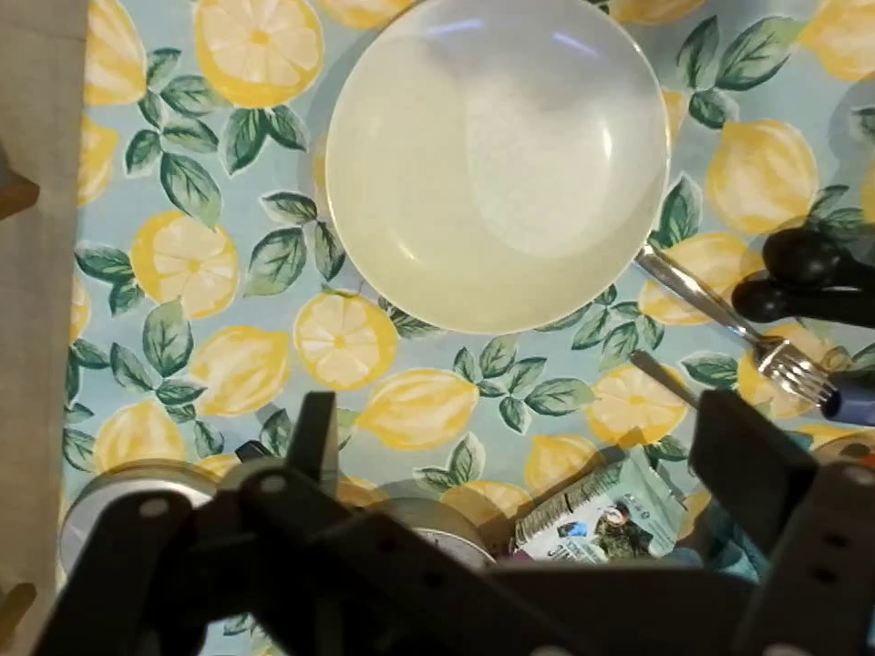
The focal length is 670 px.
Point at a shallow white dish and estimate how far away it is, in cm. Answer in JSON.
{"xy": [497, 174], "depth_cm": 44.2}
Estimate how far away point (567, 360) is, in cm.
50.2
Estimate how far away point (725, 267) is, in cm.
47.7
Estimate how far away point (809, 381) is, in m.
0.502
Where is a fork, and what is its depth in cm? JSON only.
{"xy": [717, 311], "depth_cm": 47.7}
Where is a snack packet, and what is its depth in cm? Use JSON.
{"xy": [608, 517], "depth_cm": 50.8}
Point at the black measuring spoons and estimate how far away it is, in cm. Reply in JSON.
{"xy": [855, 283], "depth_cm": 42.5}
